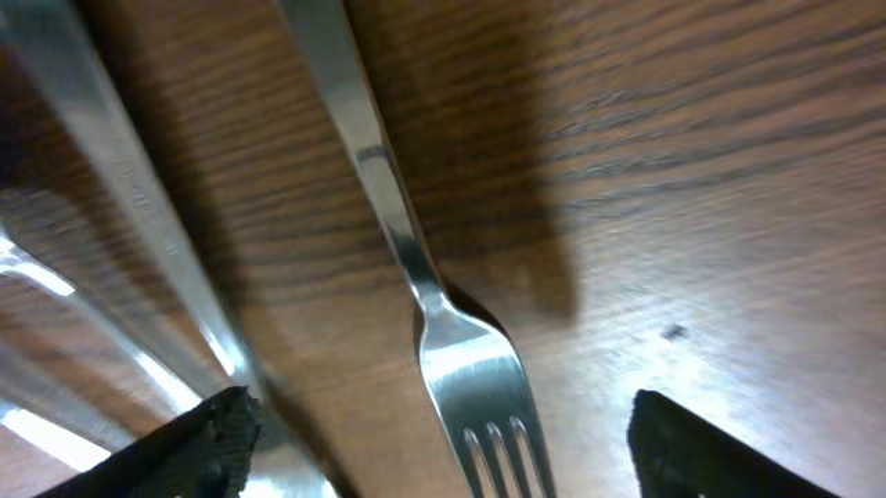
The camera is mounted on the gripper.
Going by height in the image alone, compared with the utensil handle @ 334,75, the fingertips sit lower.
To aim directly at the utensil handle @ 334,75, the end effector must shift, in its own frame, up.
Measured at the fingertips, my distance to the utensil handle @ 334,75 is 8 cm.
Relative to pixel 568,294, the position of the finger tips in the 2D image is lower.
